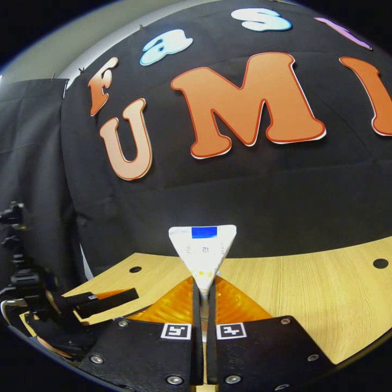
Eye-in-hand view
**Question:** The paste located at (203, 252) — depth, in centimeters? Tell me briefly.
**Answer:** In this image, the depth of the paste located at (203, 252) is roughly 12.7 centimetres.

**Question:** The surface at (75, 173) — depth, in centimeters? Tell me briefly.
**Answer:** In this image, the depth of the surface at (75, 173) is roughly 66.3 centimetres.

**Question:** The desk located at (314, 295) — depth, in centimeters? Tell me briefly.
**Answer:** In this image, the depth of the desk located at (314, 295) is roughly 25.7 centimetres.

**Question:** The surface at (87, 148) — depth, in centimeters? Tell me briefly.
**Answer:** In this image, the depth of the surface at (87, 148) is roughly 64.8 centimetres.

